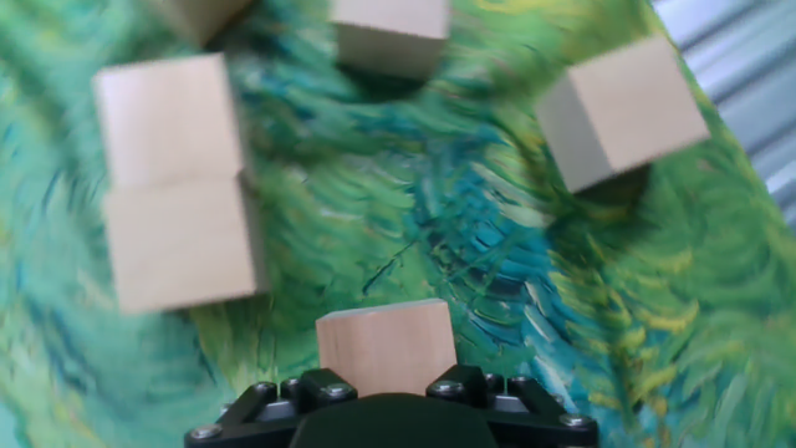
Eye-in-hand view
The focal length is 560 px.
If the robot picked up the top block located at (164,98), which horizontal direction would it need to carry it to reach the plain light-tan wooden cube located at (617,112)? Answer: right
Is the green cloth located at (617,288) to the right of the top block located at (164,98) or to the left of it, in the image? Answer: right
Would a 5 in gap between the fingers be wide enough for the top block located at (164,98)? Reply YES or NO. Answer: YES
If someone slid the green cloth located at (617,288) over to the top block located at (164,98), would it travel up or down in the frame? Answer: up
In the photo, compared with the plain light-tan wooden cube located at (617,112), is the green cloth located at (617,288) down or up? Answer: down
